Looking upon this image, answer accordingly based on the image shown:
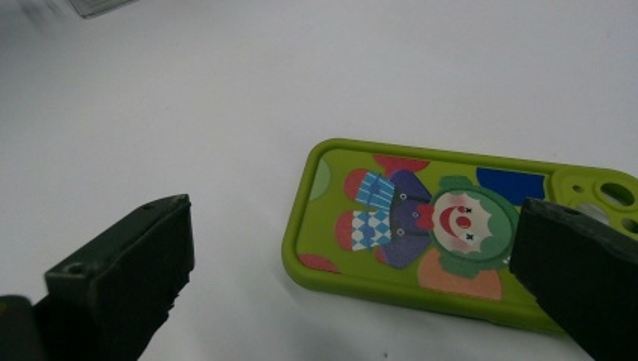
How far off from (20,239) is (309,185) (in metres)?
0.145

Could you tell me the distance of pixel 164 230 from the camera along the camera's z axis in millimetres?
74

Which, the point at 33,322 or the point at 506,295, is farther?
the point at 506,295

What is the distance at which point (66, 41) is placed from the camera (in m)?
0.269

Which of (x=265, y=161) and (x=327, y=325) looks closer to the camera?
(x=327, y=325)

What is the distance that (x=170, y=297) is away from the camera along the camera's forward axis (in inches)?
3.03

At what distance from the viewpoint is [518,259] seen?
0.086 metres

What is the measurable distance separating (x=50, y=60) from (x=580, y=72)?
0.377 m

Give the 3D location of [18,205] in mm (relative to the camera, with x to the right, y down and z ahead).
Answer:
(-159, 13, 172)

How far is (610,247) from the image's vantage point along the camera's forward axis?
0.207 feet

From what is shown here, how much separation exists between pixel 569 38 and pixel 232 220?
25.4cm

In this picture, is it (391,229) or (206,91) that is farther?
(206,91)

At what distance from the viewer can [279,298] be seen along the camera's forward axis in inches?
5.26

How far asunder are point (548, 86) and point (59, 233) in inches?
11.11

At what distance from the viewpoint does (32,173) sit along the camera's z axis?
185mm

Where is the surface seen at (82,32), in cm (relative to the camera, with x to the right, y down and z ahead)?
(-20.1, -12.6, 27.6)

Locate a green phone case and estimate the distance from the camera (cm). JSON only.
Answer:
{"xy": [452, 226], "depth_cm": 13.6}

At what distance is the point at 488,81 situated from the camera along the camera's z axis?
0.667 feet
